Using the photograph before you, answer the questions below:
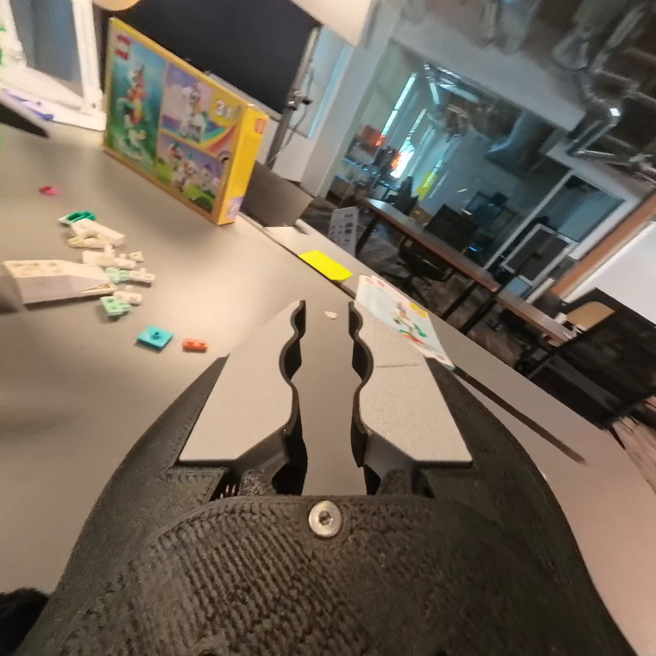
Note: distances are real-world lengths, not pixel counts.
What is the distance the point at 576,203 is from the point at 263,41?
5.714m

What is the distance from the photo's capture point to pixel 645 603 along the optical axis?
8.67 inches

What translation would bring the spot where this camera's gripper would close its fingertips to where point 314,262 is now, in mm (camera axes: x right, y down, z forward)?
(-21, -92, 286)

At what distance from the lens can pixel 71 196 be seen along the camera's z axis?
0.880 feet

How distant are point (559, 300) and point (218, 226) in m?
5.169

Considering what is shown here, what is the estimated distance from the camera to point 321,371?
0.248m

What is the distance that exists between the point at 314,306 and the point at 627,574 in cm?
37.5

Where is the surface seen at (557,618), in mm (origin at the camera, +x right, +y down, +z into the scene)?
(33, 41, 39)

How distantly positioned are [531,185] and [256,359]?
639.9 cm

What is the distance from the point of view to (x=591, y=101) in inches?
128.19

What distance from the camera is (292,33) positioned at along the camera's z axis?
1.577m

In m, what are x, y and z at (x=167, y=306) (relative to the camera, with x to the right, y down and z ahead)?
(-0.128, -0.017, 0.219)

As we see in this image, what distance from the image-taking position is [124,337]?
18.1 centimetres

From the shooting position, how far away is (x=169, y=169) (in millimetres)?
359

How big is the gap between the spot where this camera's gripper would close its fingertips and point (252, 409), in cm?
8.7

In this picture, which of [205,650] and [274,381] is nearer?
[205,650]

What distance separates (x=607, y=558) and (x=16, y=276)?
1.598ft

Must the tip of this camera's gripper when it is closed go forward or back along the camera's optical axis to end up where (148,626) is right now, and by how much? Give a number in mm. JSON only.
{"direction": "back", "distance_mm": 114}

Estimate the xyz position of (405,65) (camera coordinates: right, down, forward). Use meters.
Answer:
(1.269, -4.310, 4.512)

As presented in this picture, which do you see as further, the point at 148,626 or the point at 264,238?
the point at 264,238

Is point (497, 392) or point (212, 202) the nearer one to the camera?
point (212, 202)

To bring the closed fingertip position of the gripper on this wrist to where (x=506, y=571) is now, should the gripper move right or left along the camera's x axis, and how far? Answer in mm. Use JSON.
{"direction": "right", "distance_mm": 29}

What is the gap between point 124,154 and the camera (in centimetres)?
37.1

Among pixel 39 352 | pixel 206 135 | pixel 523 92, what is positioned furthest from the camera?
pixel 523 92

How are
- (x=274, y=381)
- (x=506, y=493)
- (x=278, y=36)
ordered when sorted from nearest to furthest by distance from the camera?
(x=506, y=493) < (x=274, y=381) < (x=278, y=36)

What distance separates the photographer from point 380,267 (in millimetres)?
3612

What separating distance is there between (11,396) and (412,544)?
18.3cm
